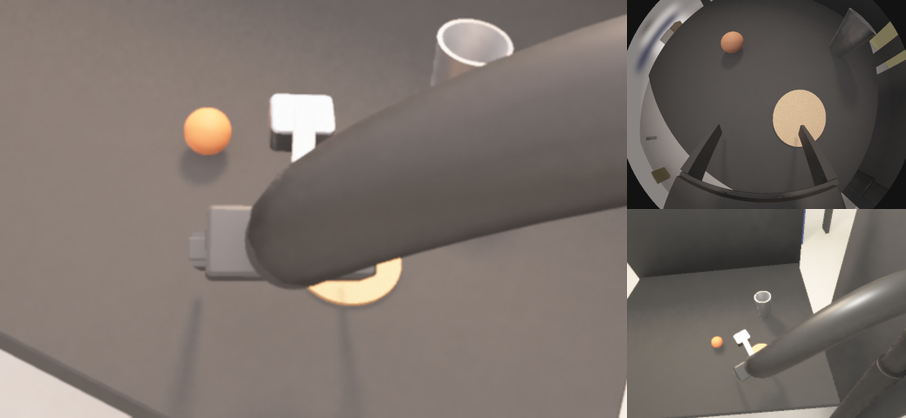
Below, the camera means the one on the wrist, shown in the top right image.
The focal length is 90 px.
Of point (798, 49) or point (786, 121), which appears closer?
point (786, 121)

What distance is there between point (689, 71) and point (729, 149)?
0.650 feet

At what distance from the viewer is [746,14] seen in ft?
0.589

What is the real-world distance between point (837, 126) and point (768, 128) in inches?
5.08

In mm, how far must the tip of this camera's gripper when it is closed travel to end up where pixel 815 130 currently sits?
90

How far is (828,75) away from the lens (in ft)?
0.481

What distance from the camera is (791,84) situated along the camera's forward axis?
145 mm

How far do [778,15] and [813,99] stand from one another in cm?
24.7

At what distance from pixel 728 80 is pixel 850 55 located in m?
0.311

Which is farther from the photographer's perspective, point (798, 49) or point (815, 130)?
point (798, 49)

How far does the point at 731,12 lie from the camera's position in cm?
18.6

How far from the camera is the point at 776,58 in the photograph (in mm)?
152

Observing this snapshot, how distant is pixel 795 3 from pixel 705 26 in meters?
0.341

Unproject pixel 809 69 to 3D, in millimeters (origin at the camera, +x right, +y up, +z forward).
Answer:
(78, 63, 148)

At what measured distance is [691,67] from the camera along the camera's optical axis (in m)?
0.158

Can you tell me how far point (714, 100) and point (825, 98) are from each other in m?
0.194

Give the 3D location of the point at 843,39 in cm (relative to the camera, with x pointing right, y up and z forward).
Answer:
(14.8, 12.4, 10.2)

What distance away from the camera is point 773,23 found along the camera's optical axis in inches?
6.62

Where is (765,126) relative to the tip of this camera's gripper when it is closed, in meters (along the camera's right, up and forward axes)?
(0.008, 0.000, 0.021)

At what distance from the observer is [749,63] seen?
0.152 metres

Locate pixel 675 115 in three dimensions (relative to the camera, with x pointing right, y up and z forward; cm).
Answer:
(-21.6, -2.6, 14.3)

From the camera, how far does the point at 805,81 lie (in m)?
0.146
